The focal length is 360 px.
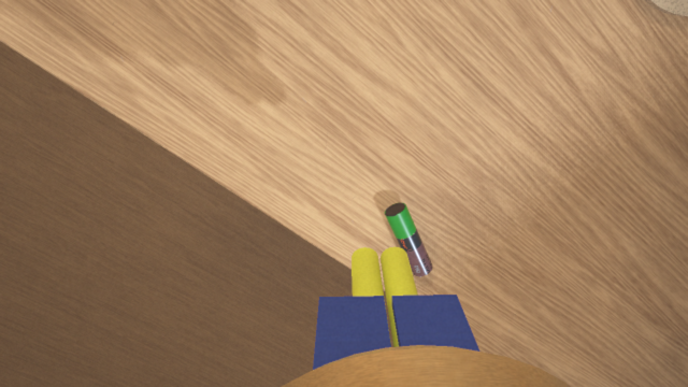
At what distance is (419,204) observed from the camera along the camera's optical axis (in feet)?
0.736

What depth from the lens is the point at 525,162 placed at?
213 millimetres

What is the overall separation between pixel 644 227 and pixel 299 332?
119.2 centimetres

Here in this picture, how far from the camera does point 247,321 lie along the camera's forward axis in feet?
4.079

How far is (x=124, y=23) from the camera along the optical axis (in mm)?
177

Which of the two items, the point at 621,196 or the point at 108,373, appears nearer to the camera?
the point at 621,196

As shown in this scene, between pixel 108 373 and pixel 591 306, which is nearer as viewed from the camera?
pixel 591 306

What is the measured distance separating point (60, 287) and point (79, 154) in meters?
0.500

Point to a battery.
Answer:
(409, 239)

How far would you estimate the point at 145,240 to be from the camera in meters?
1.093

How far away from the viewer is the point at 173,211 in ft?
3.448

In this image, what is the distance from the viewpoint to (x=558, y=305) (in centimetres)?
26.2

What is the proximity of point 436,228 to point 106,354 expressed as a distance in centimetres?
151.8

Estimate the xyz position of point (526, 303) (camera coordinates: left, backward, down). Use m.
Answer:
(-0.133, -0.261, 0.080)

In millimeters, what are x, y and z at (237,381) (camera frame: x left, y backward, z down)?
(411, -1373, 720)

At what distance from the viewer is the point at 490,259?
24.3 cm

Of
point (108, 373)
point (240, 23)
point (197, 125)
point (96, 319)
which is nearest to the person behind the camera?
point (240, 23)

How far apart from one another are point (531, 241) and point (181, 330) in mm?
1313
